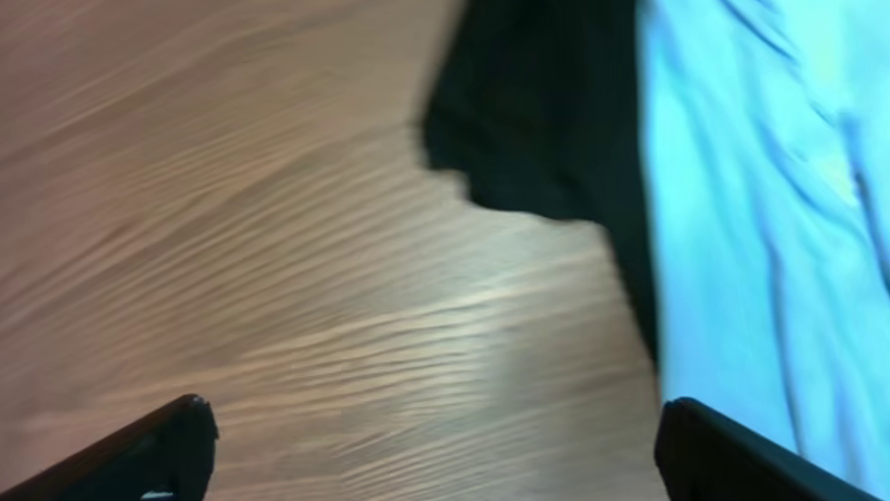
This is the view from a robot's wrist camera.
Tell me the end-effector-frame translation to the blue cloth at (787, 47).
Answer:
right 171 millimeters, up 56 millimeters, forward 189 millimeters
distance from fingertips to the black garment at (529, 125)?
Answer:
about 224 millimeters
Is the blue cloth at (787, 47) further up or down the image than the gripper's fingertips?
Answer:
up
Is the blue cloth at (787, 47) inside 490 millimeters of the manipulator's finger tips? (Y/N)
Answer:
Y
